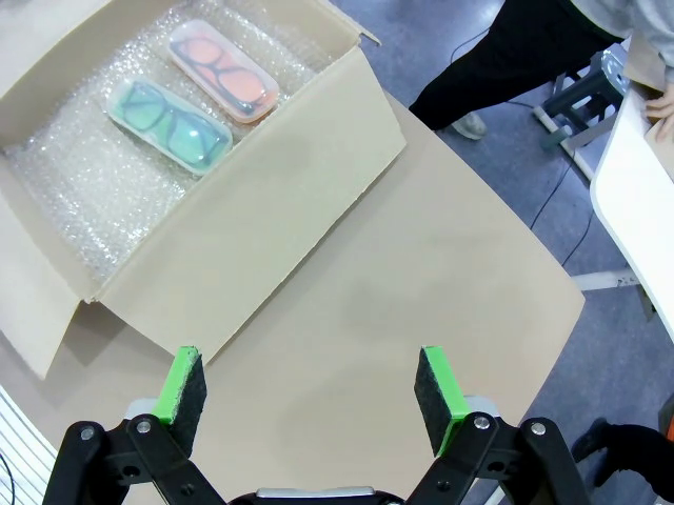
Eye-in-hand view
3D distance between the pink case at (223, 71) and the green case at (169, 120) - 86 millimeters
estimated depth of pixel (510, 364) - 437 millimeters
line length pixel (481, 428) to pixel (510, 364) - 400 millimeters
